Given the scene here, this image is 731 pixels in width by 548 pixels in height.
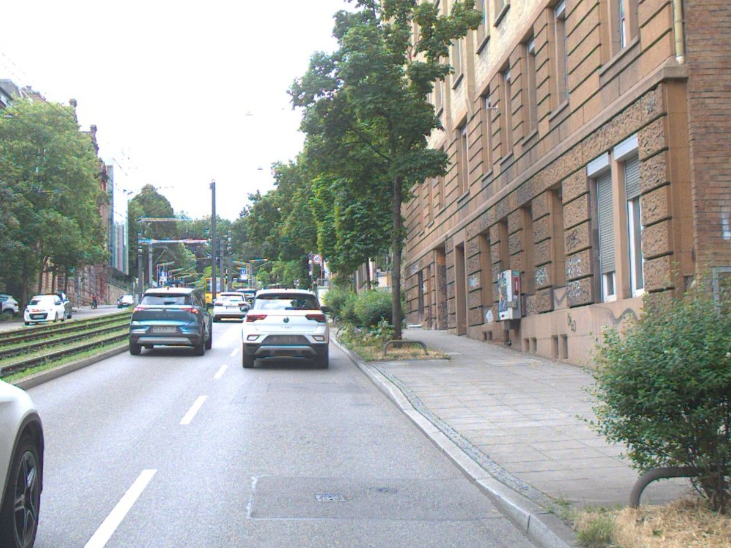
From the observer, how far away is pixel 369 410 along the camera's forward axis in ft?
42.5

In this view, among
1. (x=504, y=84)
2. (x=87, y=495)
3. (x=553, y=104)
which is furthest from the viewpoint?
(x=504, y=84)

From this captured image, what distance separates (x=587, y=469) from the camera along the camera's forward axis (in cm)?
826

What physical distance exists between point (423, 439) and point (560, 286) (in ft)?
31.2

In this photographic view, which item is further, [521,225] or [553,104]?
[521,225]

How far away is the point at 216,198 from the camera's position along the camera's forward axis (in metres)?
72.6

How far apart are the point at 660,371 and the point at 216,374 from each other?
13.5m

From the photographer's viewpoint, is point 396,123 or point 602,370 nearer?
point 602,370

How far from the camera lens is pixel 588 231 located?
674 inches

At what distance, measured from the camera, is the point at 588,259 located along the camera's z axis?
17058 mm

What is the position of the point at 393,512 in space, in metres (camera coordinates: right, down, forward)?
(0.20, 1.61, 6.97)

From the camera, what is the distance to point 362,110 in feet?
61.8

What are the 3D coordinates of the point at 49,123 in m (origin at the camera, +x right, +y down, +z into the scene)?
(-20.88, -9.53, 64.30)

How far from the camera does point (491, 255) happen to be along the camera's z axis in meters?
26.0

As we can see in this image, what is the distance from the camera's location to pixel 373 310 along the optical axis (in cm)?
2222

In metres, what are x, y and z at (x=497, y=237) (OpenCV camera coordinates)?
(3.19, -0.84, 24.08)

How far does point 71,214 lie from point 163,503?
61.2 meters

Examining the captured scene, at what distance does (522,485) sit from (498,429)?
3.21 meters

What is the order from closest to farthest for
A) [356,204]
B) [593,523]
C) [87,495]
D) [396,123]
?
[593,523]
[87,495]
[396,123]
[356,204]

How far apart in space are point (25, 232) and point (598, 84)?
163 feet

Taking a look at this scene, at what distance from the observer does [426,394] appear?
14.0 meters

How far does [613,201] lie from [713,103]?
2.97 metres

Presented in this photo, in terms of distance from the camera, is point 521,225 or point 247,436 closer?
point 247,436
